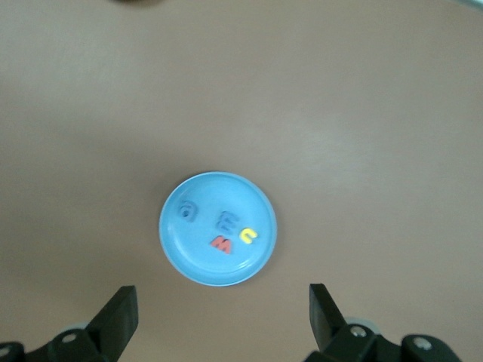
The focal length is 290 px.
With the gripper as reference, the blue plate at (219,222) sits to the left.
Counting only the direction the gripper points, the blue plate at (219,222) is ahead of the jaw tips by 13.5 in.
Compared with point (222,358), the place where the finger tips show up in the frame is higher.
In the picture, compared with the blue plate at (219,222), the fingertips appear lower.
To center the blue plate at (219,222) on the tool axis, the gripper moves 1.1 in left and 2.0 in down.
